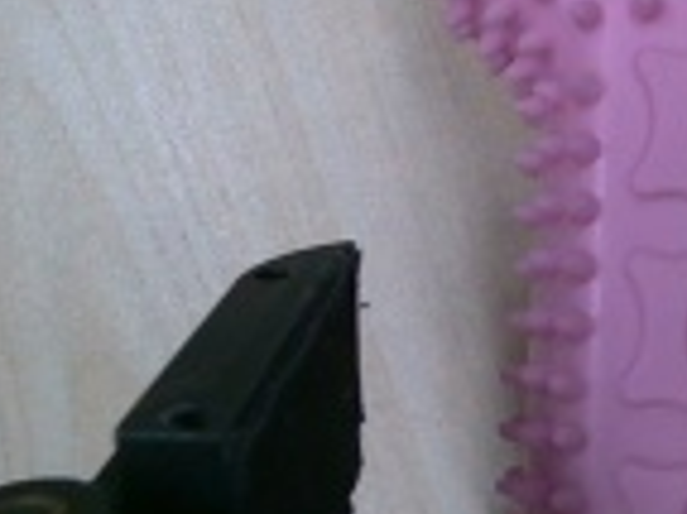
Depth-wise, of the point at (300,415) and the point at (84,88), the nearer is the point at (300,415).
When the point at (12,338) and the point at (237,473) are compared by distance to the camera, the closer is the point at (237,473).
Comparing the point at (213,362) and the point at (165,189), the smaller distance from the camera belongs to the point at (213,362).
